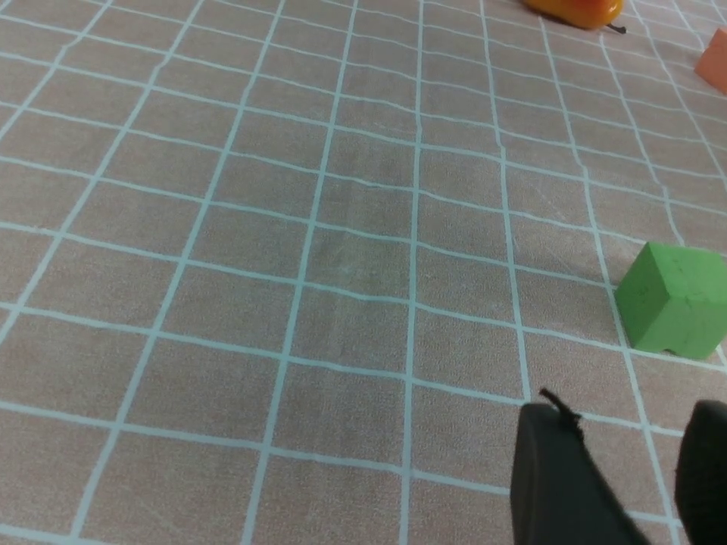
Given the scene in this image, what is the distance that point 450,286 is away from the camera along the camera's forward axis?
30.5 centimetres

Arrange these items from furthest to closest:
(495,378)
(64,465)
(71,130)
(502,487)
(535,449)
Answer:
(71,130) > (495,378) > (502,487) > (64,465) > (535,449)

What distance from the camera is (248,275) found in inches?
11.20

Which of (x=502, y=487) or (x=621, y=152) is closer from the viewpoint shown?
(x=502, y=487)

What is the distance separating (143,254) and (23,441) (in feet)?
0.302

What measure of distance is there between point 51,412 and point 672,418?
0.230 m

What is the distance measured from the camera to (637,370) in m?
0.291

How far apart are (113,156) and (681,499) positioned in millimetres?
282

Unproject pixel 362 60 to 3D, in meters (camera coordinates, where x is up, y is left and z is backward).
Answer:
(0.137, 0.001, -0.444)

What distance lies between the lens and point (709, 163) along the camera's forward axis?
1.447 ft

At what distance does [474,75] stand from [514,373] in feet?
0.844

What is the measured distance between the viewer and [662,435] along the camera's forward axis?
0.877ft

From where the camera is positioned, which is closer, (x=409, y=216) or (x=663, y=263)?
(x=663, y=263)

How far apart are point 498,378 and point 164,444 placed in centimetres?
12.9

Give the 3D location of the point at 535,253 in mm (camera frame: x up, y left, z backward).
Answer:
(9, -84, -336)

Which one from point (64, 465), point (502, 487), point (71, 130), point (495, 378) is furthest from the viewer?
point (71, 130)

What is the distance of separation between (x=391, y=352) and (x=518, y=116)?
0.227 m

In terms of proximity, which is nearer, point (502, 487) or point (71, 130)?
point (502, 487)

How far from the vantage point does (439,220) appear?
33.8 cm

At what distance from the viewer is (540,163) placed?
1.305 feet

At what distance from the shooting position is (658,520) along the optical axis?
237 mm

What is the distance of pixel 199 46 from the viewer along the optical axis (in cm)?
41.0

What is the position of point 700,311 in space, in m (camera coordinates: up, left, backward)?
(-0.016, -0.134, -0.274)
